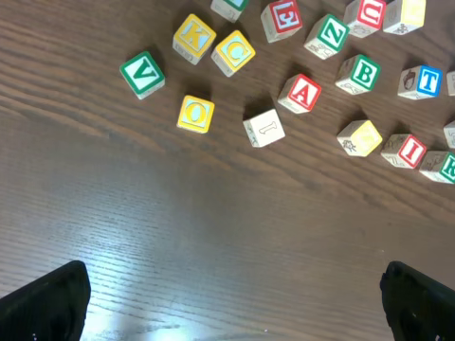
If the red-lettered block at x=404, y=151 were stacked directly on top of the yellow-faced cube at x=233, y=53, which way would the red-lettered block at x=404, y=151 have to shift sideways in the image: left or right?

left

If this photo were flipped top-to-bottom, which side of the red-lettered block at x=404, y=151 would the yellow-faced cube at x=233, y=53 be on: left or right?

left

